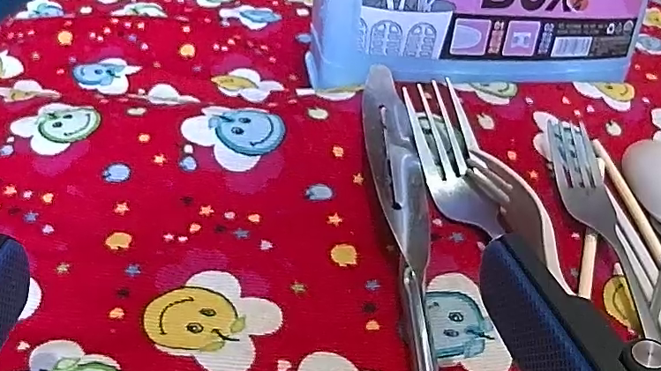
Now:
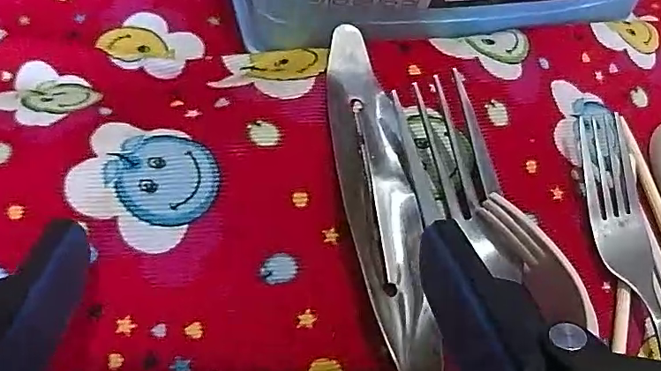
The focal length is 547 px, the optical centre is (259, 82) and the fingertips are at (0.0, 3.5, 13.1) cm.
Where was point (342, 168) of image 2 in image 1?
[369, 142]
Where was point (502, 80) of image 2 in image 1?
[491, 104]
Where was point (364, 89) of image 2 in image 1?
[388, 99]
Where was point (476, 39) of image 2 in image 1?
[476, 83]
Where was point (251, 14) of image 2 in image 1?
[319, 70]
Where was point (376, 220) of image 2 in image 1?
[390, 171]
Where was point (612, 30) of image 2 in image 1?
[592, 86]
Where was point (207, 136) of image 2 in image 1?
[280, 112]
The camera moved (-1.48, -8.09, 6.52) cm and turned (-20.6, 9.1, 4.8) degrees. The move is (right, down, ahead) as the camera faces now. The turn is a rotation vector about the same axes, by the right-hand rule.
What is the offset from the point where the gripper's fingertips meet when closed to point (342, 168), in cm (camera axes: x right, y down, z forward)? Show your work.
Match in image 1: (369, 142)
Lens distortion: small
Without the rotation = (369, 142) rotated by (20.6, -9.1, -4.8) degrees = (278, -63)
Parallax in y = -63 - 168 = -231 px
Pixels from centre = -63 - 82 = -145 px
Depth = (focal length * move down - pixels from centre * move ahead) / parallax = (547 * (-8.09) - (-145) * 6.52) / (-231) = (-4425.23 - (-945.4)) / (-231) = -3479.83 / (-231) = 15.1 cm
Right of the camera = (x - centre x) * depth / focal length = (342 - 259) * 15.1 / 547 = 2.3 cm
Down from the camera = (y - centre y) * depth / focal length = (168 - 82) * 15.1 / 547 = 2.4 cm
From the fingertips = (right, down, depth) - fingertips = (2.3, 2.4, 15.1) - (0.0, 3.5, 13.1) = (2.3, -1.1, 2.0) cm
Between the fingers? no
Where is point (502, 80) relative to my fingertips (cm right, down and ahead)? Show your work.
Match in image 1: (491, 104)
Lens distortion: noticeable, but triangulation still works here
Without the rotation = (491, 104) rotated by (20.6, -9.1, -4.8) degrees = (396, -111)
Parallax in y = -111 - 80 = -191 px
Pixels from centre = -111 - 82 = -193 px
Depth = (focal length * move down - pixels from centre * move ahead) / parallax = (547 * (-8.09) - (-193) * 6.52) / (-191) = (-4425.23 - (-1258.36)) / (-191) = -3166.87 / (-191) = 16.6 cm
Right of the camera ≈ 7.9 cm
Down from the camera ≈ -0.1 cm
From the fingertips = (right, down, depth) - fingertips = (7.9, -0.1, 16.6) - (0.0, 3.5, 13.1) = (7.9, -3.6, 3.5) cm
Between the fingers? no
